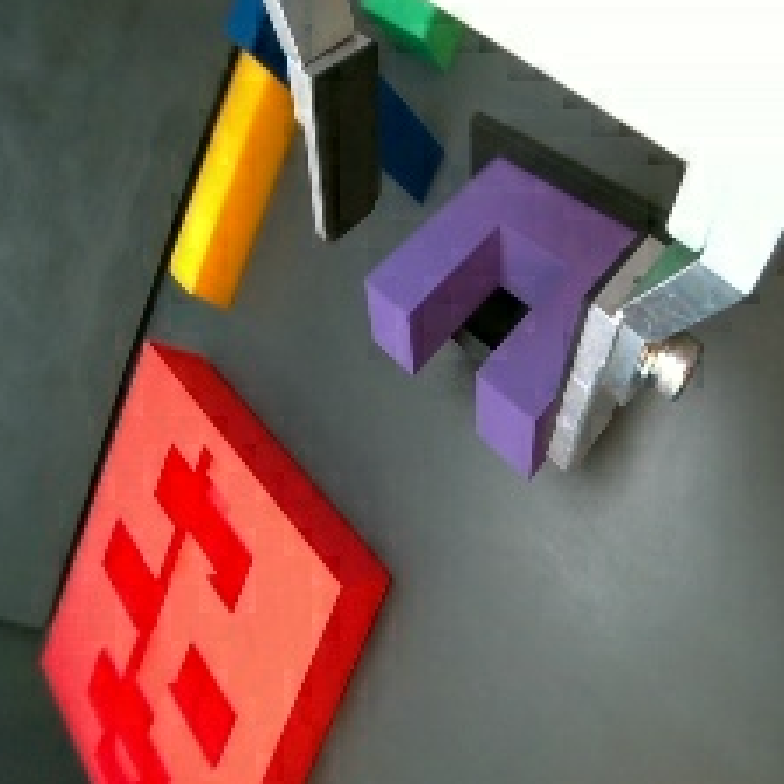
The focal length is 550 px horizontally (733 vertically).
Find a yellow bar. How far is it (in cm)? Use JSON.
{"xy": [257, 124], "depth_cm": 40.4}
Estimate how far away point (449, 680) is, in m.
0.321
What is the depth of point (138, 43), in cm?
45.1
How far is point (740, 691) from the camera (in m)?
0.246
